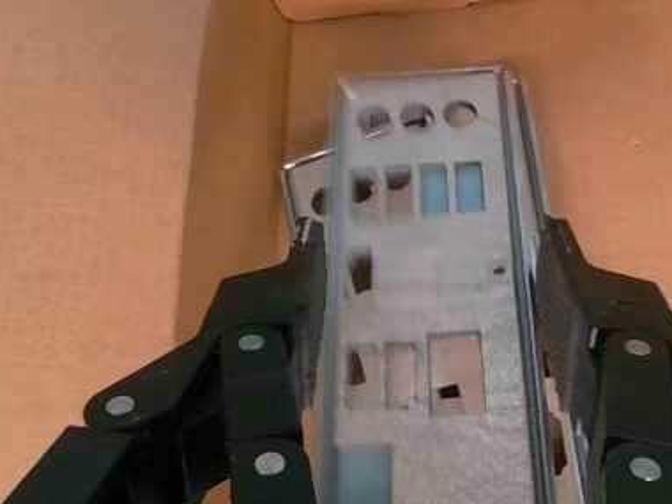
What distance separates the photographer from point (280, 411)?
10.7 cm

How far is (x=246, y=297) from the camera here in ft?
0.456

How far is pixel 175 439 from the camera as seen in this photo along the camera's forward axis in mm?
114

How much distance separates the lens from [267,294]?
0.140 m

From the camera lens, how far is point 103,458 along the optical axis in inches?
3.91

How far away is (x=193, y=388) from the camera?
118 millimetres

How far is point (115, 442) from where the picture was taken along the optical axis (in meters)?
0.102

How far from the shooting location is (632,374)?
112mm

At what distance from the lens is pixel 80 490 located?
3.71 inches
